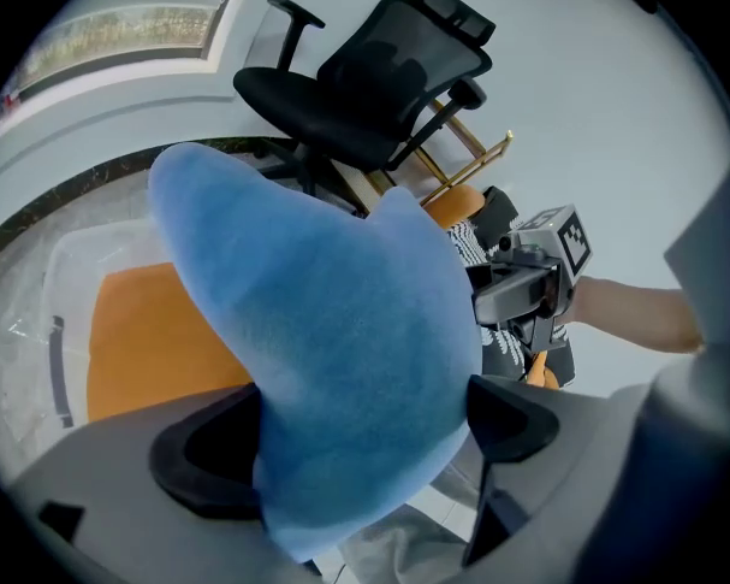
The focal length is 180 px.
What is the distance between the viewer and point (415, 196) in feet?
3.53

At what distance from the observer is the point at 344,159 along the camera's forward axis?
361mm

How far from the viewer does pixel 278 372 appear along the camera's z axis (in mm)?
74

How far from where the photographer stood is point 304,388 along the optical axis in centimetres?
7.4

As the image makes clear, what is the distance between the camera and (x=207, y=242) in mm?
72

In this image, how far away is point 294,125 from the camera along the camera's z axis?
308mm

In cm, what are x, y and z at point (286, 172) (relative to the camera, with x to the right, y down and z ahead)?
(-30.7, -46.7, 60.3)

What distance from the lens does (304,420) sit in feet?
0.24

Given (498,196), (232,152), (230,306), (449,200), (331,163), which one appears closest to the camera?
(230,306)

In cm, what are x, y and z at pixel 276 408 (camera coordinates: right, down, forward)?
(-4.3, 5.7, 7.4)

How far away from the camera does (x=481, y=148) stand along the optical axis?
52.3 cm

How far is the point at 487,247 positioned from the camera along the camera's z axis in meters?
0.88

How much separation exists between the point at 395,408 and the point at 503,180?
3.972ft

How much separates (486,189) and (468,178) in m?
0.12

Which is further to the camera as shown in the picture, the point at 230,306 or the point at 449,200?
the point at 449,200

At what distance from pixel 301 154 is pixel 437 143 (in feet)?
2.71

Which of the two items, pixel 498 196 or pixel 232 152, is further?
pixel 498 196

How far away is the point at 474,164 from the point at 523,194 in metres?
0.45

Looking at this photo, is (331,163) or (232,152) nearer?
(232,152)

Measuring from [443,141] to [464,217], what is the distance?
2.408 ft

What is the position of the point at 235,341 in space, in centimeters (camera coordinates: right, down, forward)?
(-6.2, 2.4, 7.5)

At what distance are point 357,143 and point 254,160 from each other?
2.178 feet

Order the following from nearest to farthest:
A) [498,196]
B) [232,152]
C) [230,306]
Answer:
[230,306], [232,152], [498,196]
